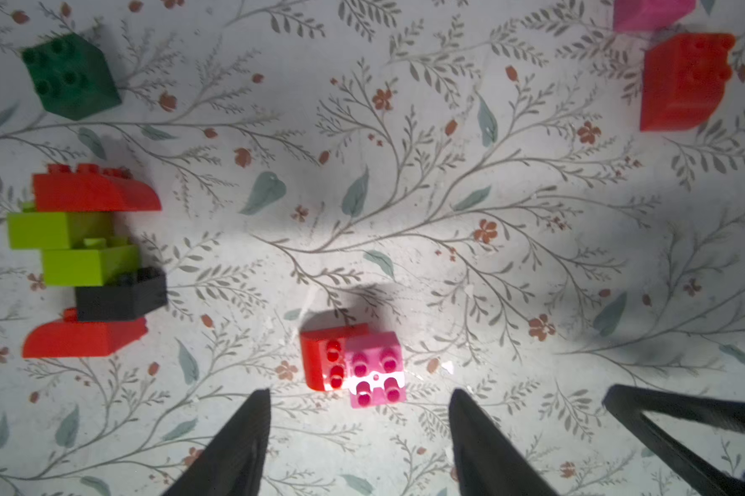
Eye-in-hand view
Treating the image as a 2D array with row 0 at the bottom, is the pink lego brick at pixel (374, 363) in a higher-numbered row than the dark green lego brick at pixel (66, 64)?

No.

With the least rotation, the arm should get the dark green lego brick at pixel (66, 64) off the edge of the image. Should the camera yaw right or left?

Right.

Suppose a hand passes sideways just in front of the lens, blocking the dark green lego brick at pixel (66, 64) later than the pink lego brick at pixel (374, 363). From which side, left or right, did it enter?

Right.

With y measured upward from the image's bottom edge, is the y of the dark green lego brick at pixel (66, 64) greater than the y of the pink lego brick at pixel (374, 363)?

Yes.

